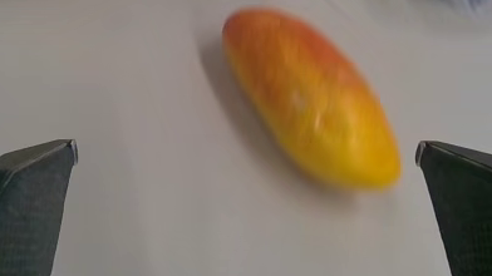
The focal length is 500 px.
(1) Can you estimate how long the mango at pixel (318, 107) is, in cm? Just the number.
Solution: 10.7
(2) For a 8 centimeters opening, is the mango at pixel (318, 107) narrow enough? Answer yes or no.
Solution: yes
